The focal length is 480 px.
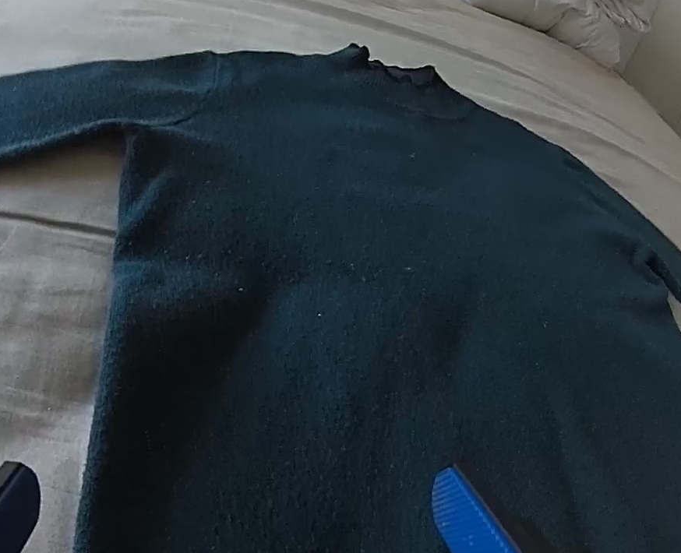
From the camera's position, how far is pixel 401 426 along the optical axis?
17.6cm

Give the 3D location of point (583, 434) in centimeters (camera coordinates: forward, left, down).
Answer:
(20.2, -12.2, 7.1)

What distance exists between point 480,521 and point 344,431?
0.084 m

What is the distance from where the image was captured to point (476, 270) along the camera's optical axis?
258mm

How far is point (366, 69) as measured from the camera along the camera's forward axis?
42.7 centimetres

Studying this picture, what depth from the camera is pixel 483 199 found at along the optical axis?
327 mm

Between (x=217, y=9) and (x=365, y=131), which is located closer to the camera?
(x=365, y=131)

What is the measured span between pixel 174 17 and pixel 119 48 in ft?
0.388

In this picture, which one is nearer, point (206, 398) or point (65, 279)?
point (206, 398)

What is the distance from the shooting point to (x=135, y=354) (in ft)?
0.498

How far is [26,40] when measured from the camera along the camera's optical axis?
35.5cm

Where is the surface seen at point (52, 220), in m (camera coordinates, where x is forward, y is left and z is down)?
(0.220, 0.151, -0.034)

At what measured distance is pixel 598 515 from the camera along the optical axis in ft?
0.569

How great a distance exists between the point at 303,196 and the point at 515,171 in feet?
0.719

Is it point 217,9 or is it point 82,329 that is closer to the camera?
point 82,329

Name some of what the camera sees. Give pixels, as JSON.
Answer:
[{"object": "dark teal long-sleeved sweater", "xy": [351, 294]}]

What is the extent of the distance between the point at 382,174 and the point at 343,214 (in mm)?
62

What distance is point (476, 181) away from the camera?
34.4 cm
